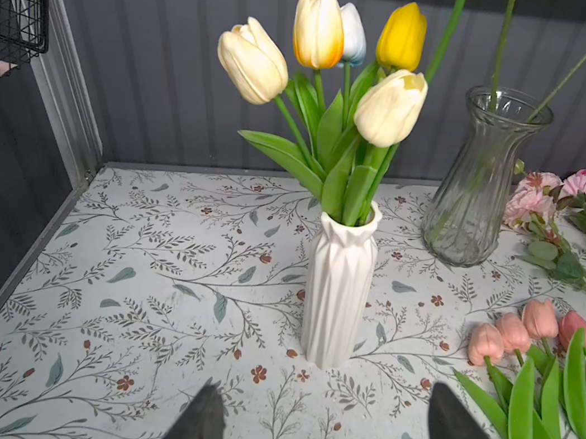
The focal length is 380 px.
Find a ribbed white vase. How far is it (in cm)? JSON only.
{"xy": [346, 249], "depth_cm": 30.6}
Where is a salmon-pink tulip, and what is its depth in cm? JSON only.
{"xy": [487, 344], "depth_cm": 40.3}
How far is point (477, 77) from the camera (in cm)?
60.3
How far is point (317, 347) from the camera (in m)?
0.38
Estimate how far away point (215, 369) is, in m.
0.38
